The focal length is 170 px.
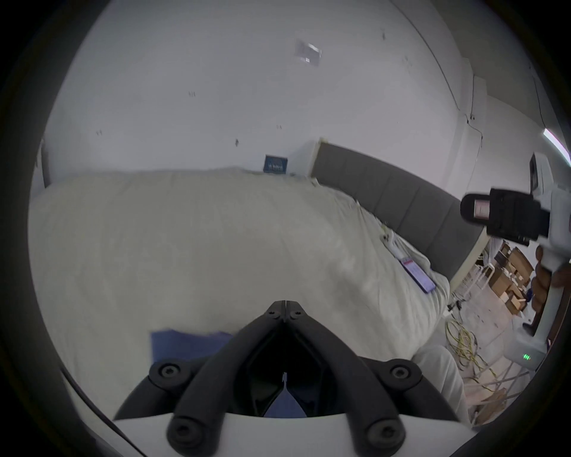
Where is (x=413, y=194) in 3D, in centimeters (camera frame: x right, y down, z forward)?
(54.2, -14.6, 57.5)

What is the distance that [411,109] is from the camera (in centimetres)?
136.2

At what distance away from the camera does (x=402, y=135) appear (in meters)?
1.548

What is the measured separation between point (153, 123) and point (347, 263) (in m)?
1.213

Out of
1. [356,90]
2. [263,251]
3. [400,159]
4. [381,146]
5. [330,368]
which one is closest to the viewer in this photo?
[330,368]

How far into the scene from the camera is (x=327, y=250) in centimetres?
48.5

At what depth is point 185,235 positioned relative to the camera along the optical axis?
381mm

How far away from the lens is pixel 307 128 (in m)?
1.122

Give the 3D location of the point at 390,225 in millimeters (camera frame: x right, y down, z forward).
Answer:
(481, -17, 679)

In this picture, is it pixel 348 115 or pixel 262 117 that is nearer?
pixel 262 117

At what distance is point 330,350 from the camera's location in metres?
0.057

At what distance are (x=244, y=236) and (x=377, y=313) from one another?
0.388 m

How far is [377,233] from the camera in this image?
25.60 inches

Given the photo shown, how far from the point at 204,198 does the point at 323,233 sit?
17.49 inches

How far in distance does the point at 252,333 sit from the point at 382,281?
1.532ft

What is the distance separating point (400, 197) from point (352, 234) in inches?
12.35

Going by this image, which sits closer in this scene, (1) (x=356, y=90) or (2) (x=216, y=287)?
(2) (x=216, y=287)

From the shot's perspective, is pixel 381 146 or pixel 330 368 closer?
pixel 330 368

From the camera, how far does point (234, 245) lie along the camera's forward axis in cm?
40.2

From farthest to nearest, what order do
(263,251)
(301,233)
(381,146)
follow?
(381,146), (301,233), (263,251)

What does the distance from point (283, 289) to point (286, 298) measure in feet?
0.070

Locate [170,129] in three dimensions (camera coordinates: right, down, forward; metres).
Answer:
(-0.689, -0.594, 0.732)

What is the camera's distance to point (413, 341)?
26.1cm
